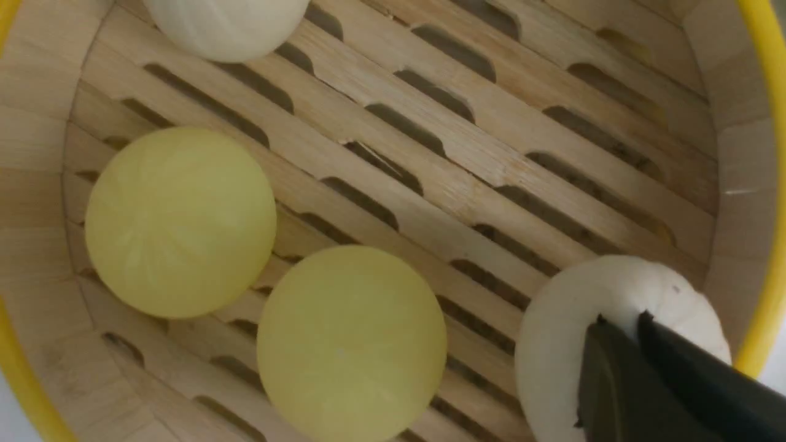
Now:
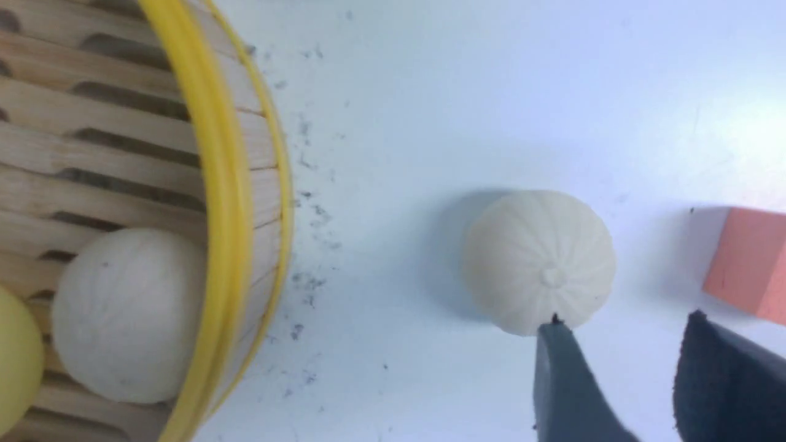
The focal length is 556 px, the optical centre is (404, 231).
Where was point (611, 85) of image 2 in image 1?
out of view
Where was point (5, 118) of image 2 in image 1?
[470, 117]
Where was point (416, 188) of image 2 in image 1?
out of view
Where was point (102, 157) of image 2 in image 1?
[557, 186]
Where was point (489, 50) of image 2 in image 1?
out of view
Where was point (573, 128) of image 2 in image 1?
out of view
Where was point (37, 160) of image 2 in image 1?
[488, 168]
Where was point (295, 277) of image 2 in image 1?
hidden
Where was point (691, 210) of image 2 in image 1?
out of view
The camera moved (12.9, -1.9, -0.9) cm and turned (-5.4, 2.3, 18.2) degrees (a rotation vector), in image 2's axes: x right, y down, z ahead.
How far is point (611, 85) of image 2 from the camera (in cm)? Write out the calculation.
In image 1: out of view, so can't triangulate
Depth ≈ 20.3 cm
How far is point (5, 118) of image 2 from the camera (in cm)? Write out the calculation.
In image 1: (470, 117)
Lens distortion: small
With the camera's turn undone = (470, 117) rotated by (5.4, -2.3, -18.2) degrees = (401, 51)
Disparity in x = 401 - 5 = 396 px
Pixels from centre = 401 - 404 = -3 px
Depth = (focal length * move right - pixels from centre * move ahead) / disparity = (556 * 12.9 - (-3) * (-0.9)) / 396 = (7172.4 - 2.7) / 396 = 7169.7 / 396 = 18.1 cm
